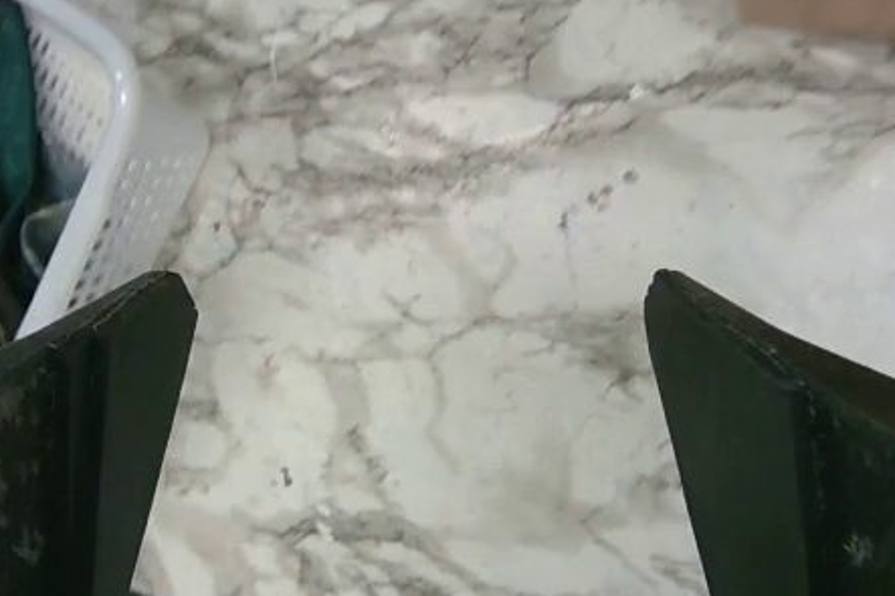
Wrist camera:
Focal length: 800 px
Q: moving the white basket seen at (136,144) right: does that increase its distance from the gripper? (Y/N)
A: N
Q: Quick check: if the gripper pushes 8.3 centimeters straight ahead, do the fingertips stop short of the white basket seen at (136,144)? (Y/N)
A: Y
